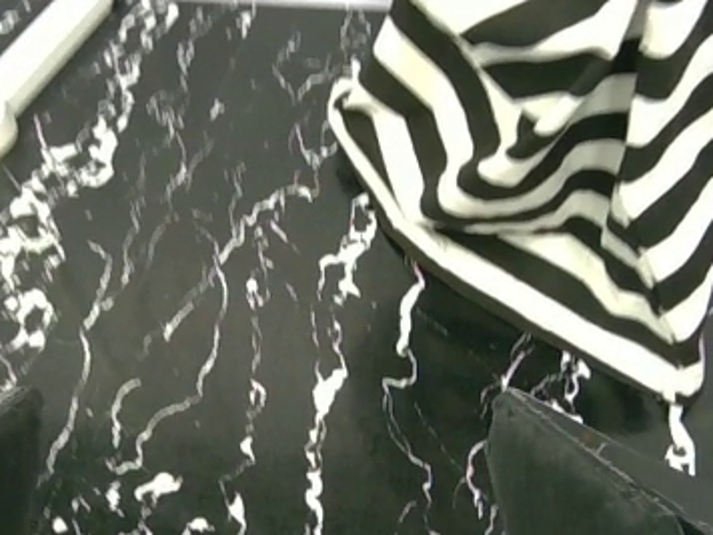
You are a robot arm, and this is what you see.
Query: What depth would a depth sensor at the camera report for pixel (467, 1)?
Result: around 32.7 cm
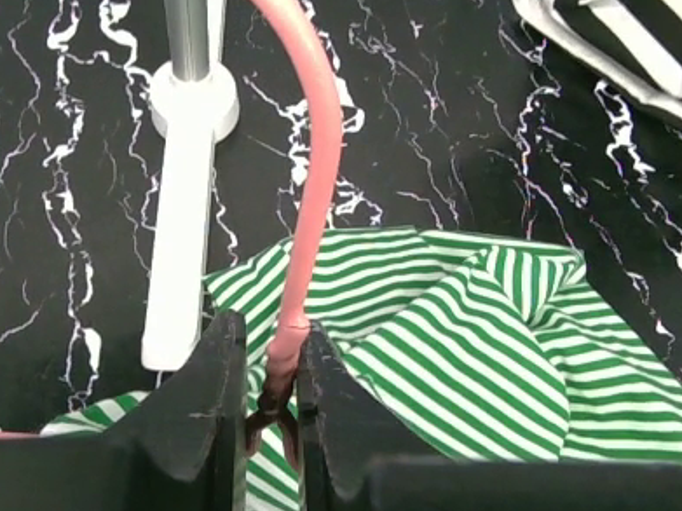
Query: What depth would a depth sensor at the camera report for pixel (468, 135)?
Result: around 47.0 cm
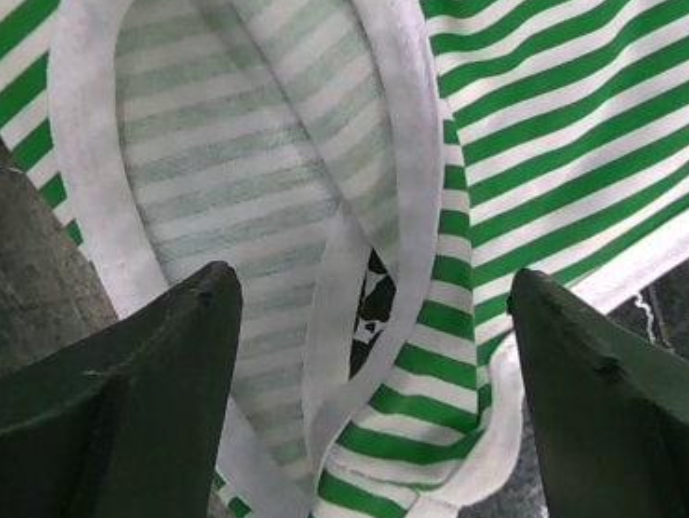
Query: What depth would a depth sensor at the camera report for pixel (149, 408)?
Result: around 9.8 cm
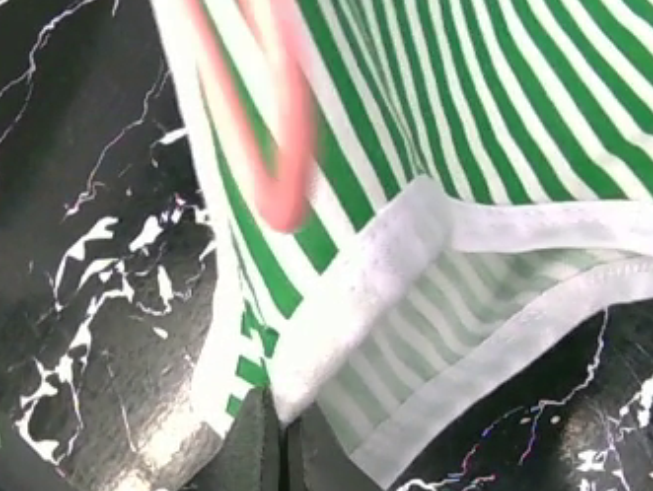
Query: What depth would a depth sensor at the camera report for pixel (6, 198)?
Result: around 29.1 cm
